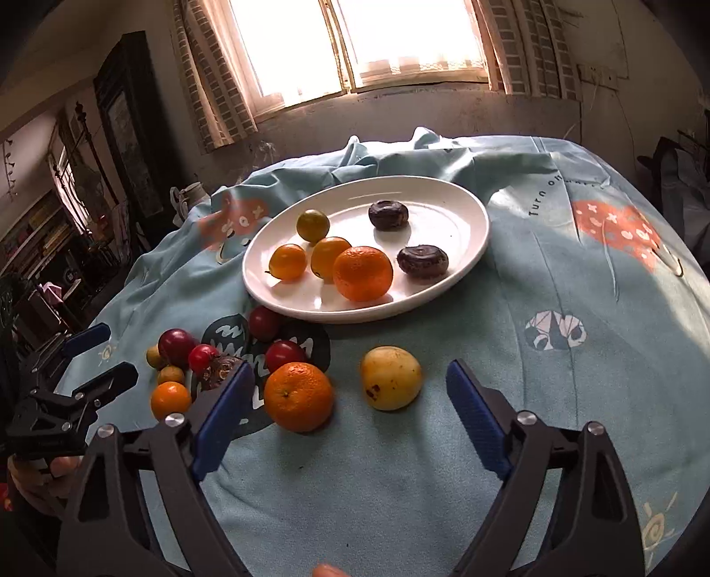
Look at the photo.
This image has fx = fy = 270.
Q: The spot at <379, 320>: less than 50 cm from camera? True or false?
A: True.
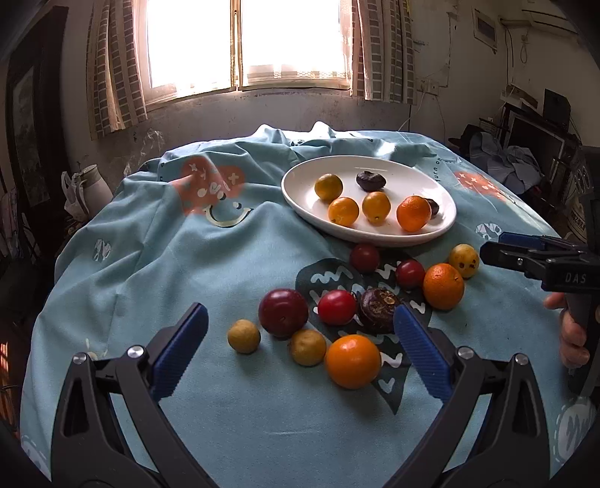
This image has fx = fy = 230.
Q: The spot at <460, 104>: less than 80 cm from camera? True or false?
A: False.
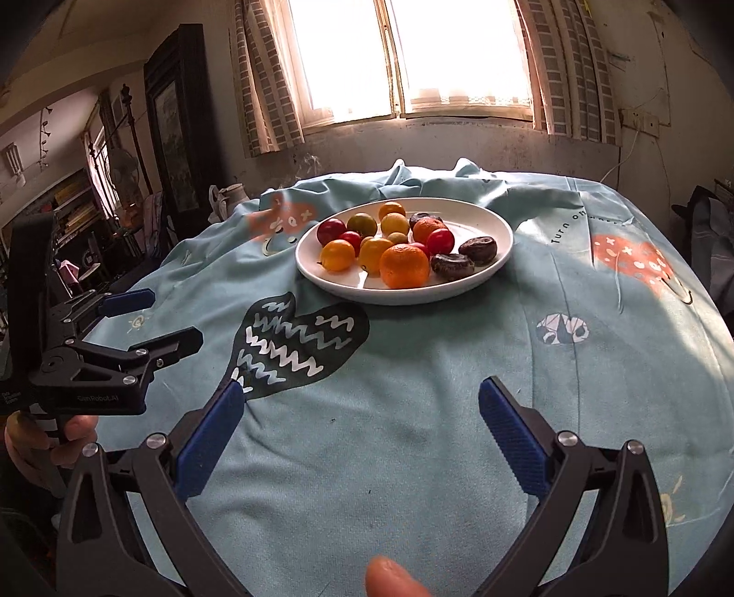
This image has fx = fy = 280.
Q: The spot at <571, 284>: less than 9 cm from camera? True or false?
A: False.
